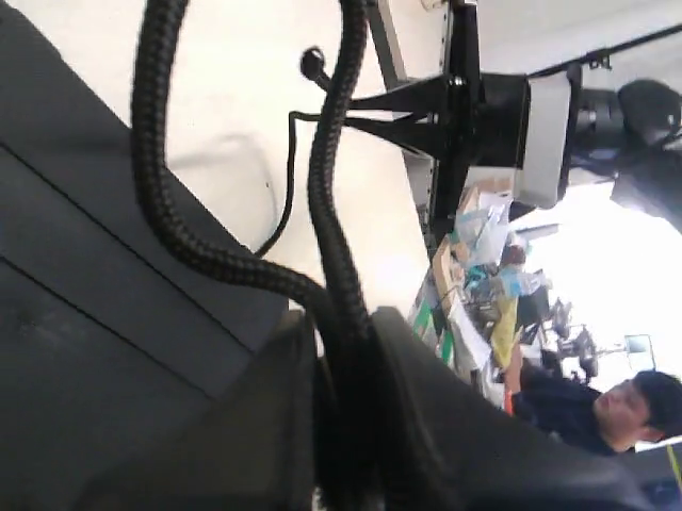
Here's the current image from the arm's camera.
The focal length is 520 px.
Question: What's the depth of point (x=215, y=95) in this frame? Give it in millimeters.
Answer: 446 millimeters, roughly.

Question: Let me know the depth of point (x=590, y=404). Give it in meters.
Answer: Its depth is about 1.737 meters.

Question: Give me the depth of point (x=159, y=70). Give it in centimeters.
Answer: 8.8 centimeters or so.

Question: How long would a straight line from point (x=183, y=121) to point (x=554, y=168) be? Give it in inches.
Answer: It comes to 10.4 inches.

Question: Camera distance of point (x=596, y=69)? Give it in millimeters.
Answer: Around 1039 millimeters.

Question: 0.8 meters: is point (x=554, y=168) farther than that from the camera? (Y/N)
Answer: N

